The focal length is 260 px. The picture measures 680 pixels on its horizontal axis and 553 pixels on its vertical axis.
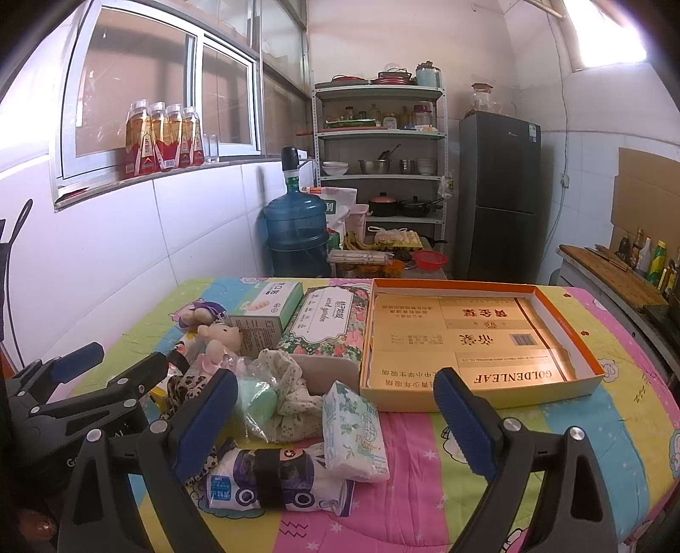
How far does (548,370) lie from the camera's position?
0.775 ft

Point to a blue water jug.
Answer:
(295, 234)

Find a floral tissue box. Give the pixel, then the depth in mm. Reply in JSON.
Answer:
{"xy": [329, 332], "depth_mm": 256}

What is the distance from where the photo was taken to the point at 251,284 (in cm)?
50.4

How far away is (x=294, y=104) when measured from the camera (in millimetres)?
1744

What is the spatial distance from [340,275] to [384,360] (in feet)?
2.798

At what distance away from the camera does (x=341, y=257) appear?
110.1cm

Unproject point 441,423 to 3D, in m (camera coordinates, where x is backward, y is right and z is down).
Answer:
(-0.211, 0.098, 0.119)

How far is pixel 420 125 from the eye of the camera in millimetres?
1748

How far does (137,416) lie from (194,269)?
632 mm

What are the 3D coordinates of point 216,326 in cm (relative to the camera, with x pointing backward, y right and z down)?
(-27.0, -13.5, 3.2)

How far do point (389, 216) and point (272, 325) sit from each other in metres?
1.951

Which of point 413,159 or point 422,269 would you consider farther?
point 413,159

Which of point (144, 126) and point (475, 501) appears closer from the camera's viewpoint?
point (475, 501)

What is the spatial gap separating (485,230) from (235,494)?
6.691 ft

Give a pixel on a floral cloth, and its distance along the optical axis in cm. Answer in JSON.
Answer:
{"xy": [284, 383], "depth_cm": 21.4}

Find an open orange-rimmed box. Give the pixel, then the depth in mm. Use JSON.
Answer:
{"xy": [482, 340], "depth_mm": 304}

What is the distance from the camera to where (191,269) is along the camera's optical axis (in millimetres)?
615

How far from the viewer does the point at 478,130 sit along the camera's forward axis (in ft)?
4.386

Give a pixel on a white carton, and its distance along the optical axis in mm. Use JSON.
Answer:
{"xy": [267, 317], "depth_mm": 275}

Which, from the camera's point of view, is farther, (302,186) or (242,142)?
(302,186)

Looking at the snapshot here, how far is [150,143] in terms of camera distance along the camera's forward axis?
387mm

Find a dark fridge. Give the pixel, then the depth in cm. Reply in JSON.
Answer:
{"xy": [497, 191], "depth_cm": 151.7}
